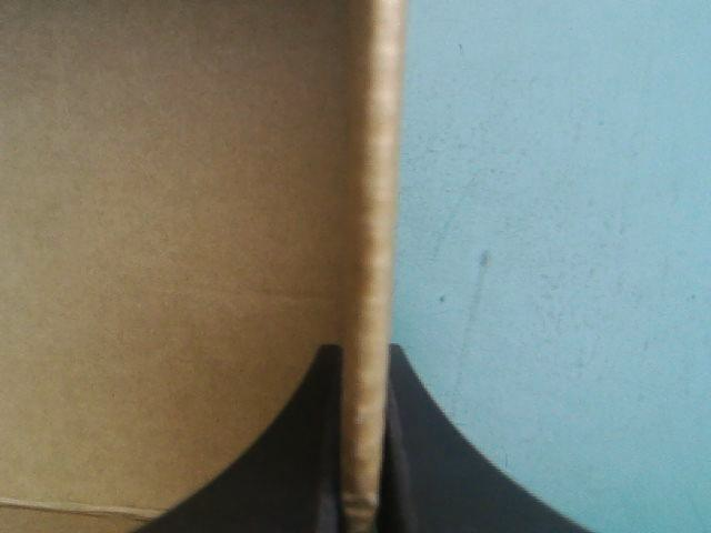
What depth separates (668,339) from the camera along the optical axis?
0.344 metres

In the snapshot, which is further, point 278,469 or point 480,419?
point 480,419

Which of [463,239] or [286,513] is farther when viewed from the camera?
[463,239]

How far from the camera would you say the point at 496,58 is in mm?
369

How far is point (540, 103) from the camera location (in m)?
0.364

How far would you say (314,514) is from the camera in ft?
0.205

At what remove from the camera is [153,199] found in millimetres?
159

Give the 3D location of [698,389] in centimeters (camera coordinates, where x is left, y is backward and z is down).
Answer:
(-21.1, -34.0, 9.1)

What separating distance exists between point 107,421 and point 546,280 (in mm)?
268

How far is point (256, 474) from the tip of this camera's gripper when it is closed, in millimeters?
53

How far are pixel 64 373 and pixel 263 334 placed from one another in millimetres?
63

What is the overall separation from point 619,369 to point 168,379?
0.927 ft

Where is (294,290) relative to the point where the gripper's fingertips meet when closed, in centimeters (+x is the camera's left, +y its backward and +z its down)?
(1.9, -4.0, -1.7)

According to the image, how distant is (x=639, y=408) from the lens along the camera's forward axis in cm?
33.9

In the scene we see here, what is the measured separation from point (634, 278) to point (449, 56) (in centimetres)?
18.7

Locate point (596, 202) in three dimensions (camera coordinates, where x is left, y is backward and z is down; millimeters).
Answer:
(-156, -355, -25)

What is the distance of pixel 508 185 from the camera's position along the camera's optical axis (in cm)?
35.8

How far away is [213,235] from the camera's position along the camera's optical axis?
6.31 inches

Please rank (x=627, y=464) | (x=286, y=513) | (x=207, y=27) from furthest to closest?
(x=627, y=464) > (x=207, y=27) > (x=286, y=513)

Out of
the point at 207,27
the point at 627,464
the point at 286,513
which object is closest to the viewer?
the point at 286,513

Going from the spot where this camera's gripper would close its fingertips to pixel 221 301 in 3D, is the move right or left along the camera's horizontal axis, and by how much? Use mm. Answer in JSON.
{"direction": "left", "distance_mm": 41}

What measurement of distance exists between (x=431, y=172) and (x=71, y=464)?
259 mm

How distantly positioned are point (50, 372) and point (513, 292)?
264mm

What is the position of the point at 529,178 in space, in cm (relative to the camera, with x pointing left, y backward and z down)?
(-11.4, -35.8, -4.1)

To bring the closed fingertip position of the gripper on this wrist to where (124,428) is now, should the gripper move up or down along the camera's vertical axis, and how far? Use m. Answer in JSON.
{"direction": "down", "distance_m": 0.026}

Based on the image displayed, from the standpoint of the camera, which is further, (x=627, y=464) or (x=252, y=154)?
(x=627, y=464)

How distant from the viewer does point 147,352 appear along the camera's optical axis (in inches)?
6.61
